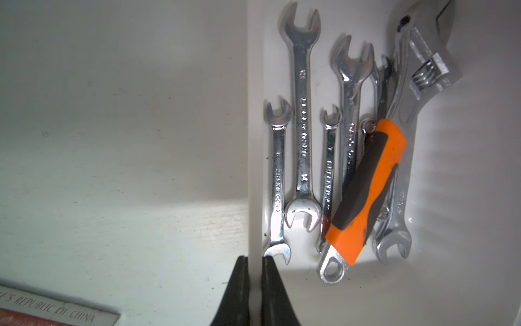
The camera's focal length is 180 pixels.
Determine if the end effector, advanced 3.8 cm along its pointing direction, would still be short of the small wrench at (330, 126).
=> yes
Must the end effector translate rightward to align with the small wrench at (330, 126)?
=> yes
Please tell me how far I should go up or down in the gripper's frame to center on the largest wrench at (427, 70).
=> up: 8.3 cm
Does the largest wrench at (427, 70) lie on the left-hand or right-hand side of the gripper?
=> right
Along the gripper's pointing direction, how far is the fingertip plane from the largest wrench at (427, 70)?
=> 8.5 cm
